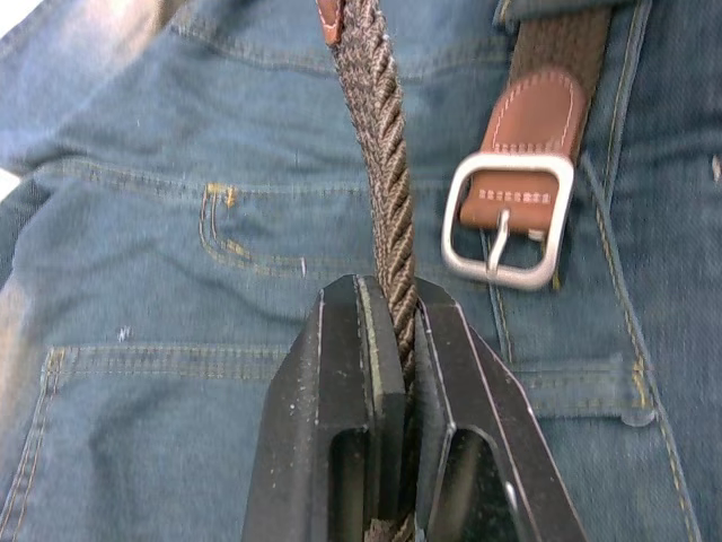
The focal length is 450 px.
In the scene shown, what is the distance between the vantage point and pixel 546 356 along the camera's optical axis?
142mm

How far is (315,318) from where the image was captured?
0.237 ft

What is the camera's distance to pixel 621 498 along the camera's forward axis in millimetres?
121

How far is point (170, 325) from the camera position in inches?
8.13

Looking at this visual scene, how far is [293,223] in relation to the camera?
0.20 metres

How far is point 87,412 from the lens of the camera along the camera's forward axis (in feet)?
0.65

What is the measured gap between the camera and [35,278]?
243 mm

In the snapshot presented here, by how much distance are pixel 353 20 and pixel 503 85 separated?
12.0cm

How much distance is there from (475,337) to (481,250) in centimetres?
9.6

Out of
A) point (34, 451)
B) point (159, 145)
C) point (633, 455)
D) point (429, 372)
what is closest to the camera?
point (429, 372)

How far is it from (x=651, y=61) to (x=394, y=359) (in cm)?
15.6

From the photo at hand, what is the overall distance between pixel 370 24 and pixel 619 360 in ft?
0.39

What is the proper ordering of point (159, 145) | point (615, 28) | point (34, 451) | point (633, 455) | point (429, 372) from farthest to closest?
point (159, 145), point (34, 451), point (615, 28), point (633, 455), point (429, 372)

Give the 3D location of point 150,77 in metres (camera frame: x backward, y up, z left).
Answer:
(-0.269, 0.118, 0.127)

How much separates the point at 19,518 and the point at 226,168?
0.18 meters

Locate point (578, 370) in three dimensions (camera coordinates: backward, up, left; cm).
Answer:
(-13.6, -3.1, -6.8)

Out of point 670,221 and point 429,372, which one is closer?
point 429,372

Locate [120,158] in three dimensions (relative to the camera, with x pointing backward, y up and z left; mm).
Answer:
(-252, 64, 136)

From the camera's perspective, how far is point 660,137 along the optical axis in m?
0.15

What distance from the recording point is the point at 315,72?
0.23 m

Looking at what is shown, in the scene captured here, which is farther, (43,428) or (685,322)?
(43,428)

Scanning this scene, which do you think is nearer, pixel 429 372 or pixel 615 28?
pixel 429 372

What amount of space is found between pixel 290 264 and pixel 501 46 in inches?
5.15
